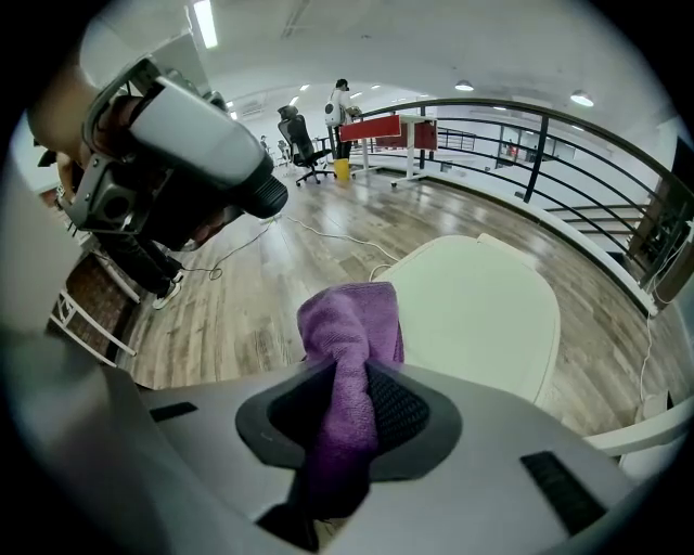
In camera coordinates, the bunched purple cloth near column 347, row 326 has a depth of 119mm.
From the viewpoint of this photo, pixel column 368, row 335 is 120mm away.
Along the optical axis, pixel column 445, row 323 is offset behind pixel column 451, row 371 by 29mm.
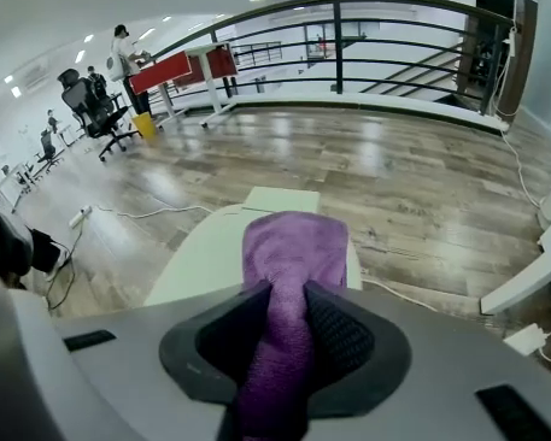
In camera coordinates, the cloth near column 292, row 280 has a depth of 111mm.
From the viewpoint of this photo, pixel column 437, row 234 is 550mm away.
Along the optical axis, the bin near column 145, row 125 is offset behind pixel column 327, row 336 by 1723mm.
